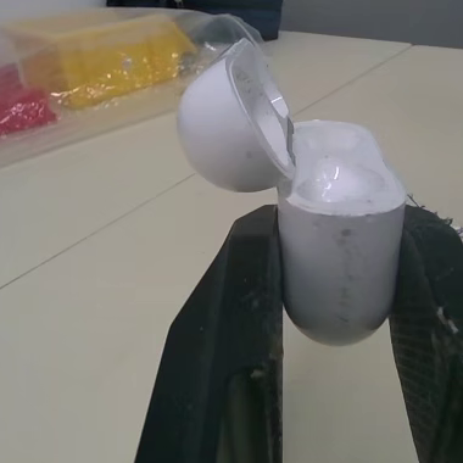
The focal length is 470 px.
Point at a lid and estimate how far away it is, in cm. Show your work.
Position in the image: (234, 111)
Opposite edges: (207, 69), (264, 189)
Span in pixels = √((264 - 207)² + (189 - 69)²) = 133 px
True span ≈ 2.2 cm
Distance = focal length · true span / span in pixels = 470 · 2.2 / 133 = 7.8 cm
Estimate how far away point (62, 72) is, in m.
0.450
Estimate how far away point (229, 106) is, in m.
0.072
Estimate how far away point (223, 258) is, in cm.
7.0
